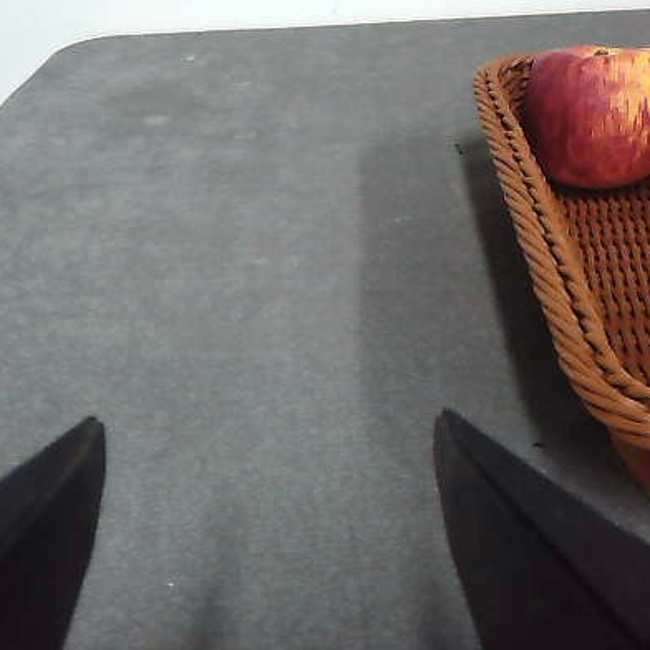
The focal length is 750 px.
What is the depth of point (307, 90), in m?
0.58
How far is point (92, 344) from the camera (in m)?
0.33
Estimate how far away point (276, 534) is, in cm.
24.4
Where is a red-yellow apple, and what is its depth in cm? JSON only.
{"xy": [597, 125], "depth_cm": 35.5}
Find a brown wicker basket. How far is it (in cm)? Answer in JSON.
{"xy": [627, 262], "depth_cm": 33.5}
